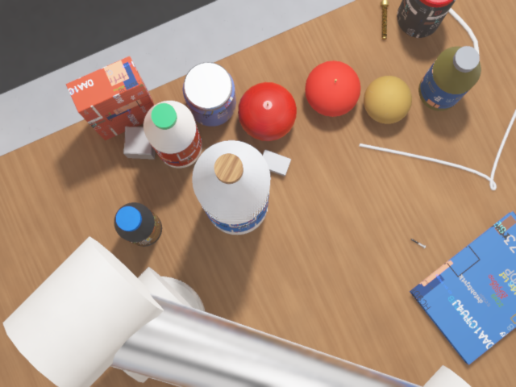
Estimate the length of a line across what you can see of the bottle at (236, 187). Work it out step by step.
Real span: about 8.4 cm
Endpoints: (193, 187), (269, 187)
Span in pixels = 269 - 193 = 76 px
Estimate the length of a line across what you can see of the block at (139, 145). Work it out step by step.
Real span: about 4.2 cm
Endpoints: (138, 158), (141, 128)
Span in pixels = sqrt((141 - 138)^2 + (158 - 128)^2) = 30 px
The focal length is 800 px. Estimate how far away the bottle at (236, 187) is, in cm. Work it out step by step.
Distance from the camera = focal length * real span / span in pixels = 800 * 8.4 / 76 = 88.4 cm
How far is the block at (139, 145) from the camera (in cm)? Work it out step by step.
Distance from the camera = focal length * real span / span in pixels = 800 * 4.2 / 30 = 112.0 cm
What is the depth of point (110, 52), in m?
1.931
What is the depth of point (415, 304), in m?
1.117
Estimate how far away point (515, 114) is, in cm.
114.8
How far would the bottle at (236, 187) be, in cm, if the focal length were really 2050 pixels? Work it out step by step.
Distance from the camera = focal length * real span / span in pixels = 2050 * 8.4 / 76 = 226.6 cm
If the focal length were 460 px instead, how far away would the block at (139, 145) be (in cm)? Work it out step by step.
Distance from the camera = focal length * real span / span in pixels = 460 * 4.2 / 30 = 64.4 cm
